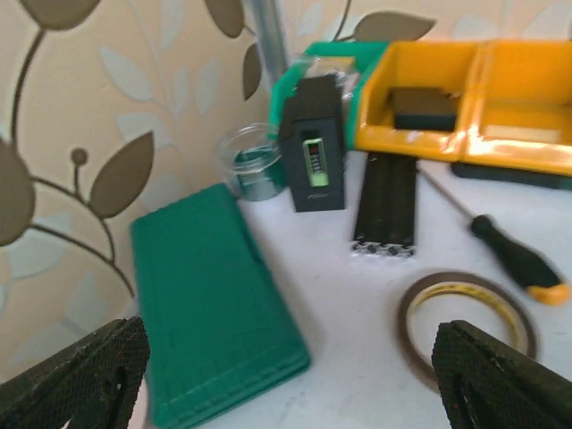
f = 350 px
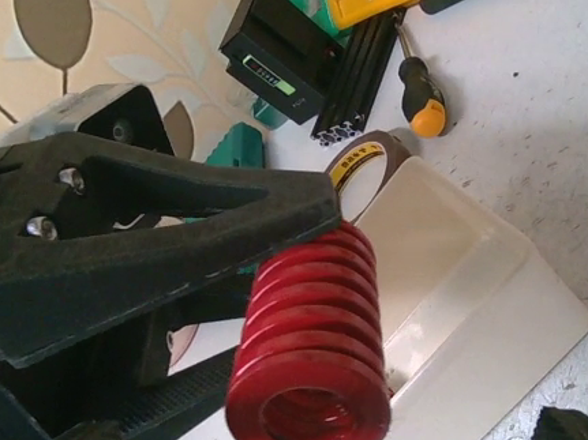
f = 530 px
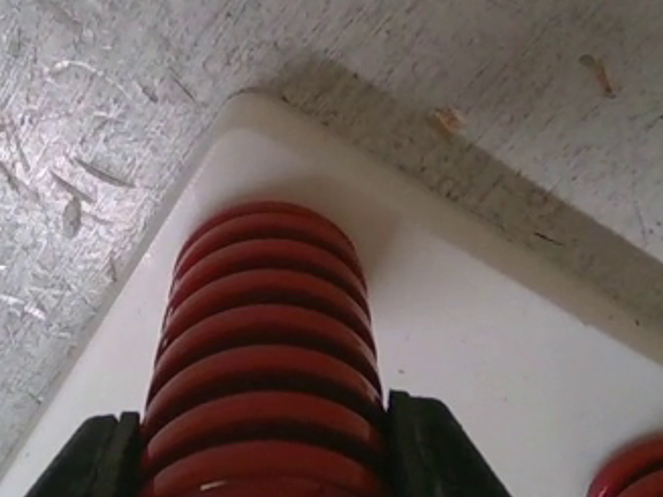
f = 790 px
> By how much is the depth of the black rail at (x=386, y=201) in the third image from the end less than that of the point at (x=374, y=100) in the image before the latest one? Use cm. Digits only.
13.2
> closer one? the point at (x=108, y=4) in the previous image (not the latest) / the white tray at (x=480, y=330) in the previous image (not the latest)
white tray at (x=480, y=330) in the previous image (not the latest)
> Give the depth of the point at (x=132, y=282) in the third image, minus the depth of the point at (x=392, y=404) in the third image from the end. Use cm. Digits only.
-12.0
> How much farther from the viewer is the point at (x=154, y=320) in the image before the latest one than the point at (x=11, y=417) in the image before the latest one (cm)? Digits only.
3.8
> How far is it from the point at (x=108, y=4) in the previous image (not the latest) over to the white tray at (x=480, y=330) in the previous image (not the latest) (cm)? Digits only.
62.3
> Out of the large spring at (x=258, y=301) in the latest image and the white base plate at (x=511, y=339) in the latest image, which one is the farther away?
white base plate
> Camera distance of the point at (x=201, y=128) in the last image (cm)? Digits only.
12.7
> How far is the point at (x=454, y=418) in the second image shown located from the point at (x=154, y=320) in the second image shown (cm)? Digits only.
14.8
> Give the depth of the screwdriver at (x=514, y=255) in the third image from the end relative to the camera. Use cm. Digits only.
29.0
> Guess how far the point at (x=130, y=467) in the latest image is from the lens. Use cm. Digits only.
8.3
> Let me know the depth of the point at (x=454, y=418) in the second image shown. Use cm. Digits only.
22.9
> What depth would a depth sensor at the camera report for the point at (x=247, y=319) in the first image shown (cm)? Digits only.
27.7
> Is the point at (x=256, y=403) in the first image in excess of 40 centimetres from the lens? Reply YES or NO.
NO
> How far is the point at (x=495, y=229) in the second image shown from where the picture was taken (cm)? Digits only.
21.0
